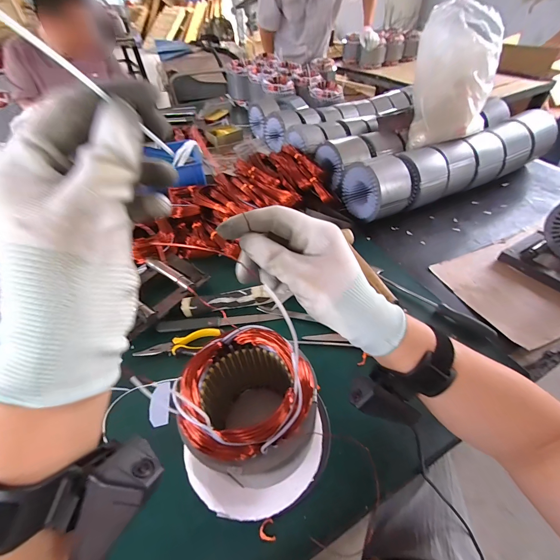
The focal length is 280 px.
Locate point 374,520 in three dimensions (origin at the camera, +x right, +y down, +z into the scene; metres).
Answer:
(0.181, 0.462, 0.532)

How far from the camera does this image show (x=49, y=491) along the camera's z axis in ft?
0.497

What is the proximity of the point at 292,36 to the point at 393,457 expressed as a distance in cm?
239.5

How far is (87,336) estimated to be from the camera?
144mm

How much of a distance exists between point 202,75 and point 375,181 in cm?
190.4

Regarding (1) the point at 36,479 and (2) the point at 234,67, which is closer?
(1) the point at 36,479

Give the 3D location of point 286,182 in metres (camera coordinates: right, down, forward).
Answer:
(0.019, -0.269, 0.782)

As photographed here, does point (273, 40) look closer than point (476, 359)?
No

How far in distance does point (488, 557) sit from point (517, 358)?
0.908 metres

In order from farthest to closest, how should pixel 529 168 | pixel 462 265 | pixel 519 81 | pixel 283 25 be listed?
pixel 283 25 > pixel 519 81 > pixel 529 168 > pixel 462 265

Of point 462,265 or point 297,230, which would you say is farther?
point 462,265

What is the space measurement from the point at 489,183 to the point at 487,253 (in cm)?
41.4

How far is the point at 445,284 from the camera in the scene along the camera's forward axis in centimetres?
61.2

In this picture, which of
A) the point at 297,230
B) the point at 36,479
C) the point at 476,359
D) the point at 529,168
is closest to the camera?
the point at 36,479

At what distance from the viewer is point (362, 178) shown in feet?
2.344

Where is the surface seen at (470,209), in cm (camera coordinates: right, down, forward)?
(59.4, -21.8, 85.9)

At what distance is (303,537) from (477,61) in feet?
3.707

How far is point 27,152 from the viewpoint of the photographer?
140 millimetres

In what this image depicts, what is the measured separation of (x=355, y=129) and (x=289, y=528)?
109.4 cm

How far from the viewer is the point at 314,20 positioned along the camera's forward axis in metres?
1.814

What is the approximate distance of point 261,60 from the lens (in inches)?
60.74

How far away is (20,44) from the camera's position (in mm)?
1305

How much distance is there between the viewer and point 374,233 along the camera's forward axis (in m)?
0.755
